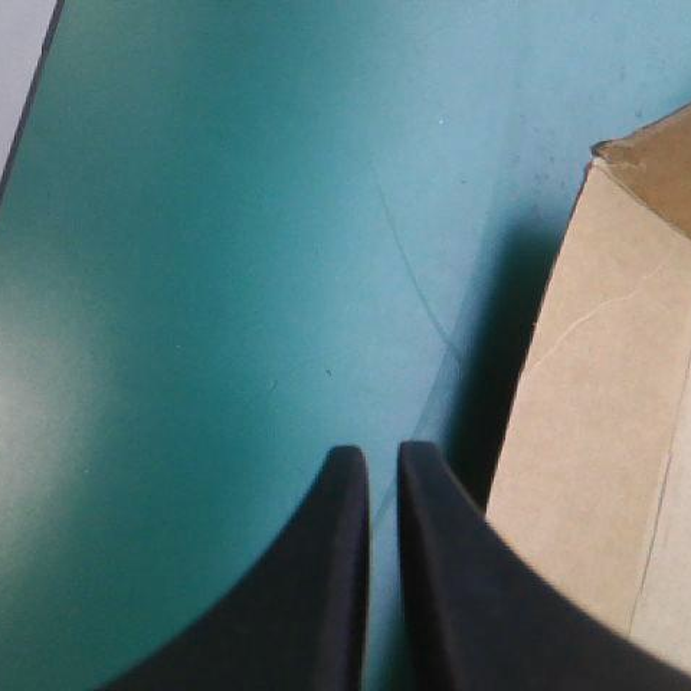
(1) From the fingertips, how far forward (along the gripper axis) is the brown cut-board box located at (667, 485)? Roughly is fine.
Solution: About 0.18 metres
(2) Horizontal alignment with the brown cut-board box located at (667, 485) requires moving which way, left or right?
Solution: Right
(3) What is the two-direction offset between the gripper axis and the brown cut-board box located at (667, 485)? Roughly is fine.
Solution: Right 0.13 metres, down 0.12 metres
